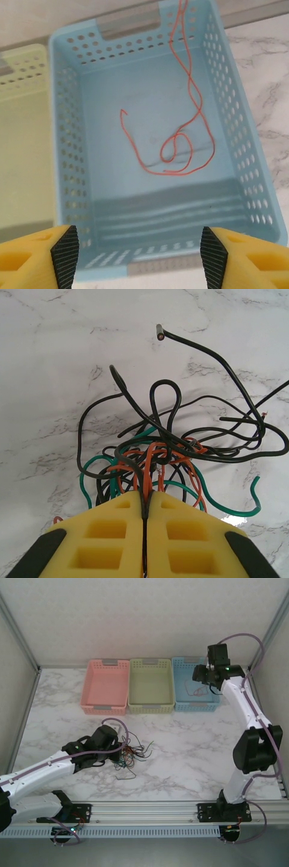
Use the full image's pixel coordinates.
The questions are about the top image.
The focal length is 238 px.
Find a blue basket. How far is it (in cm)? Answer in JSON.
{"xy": [66, 150], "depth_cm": 28.1}
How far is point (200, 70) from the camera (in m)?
0.34
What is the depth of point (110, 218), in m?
0.31
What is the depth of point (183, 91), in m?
0.34
